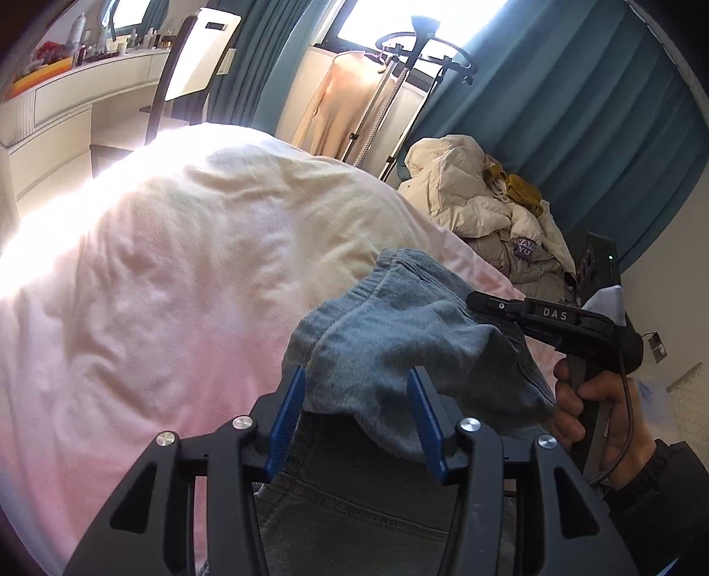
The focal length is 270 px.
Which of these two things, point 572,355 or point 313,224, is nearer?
point 572,355

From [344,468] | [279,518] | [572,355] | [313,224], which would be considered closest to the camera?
[279,518]

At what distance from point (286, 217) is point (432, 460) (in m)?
0.274

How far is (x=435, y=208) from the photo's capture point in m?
0.843

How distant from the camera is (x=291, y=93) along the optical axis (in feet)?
3.543

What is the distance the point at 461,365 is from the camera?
17.9 centimetres

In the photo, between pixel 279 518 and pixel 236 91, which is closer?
pixel 279 518

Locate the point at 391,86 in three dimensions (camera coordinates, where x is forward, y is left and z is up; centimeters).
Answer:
(84.9, -15.0, 88.6)

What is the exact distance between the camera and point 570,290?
1335mm

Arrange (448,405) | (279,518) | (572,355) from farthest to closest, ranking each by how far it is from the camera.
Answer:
1. (572,355)
2. (279,518)
3. (448,405)

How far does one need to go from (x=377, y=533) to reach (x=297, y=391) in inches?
5.39

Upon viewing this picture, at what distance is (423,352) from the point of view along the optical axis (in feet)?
0.563

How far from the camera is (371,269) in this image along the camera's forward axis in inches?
11.20

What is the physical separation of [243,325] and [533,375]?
0.268 m

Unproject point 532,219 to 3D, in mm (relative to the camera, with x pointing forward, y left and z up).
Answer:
(821, -662, 306)

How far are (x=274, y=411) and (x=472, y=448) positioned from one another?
6.6cm

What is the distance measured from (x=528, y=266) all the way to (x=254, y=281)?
102.0 centimetres

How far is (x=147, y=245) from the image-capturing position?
178 millimetres

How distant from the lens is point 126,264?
16.1cm

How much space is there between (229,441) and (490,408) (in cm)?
21.7

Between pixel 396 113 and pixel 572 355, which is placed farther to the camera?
pixel 396 113

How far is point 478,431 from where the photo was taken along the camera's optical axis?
2.85 inches

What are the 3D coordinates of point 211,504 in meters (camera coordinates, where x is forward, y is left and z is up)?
(0.044, 0.034, -0.048)
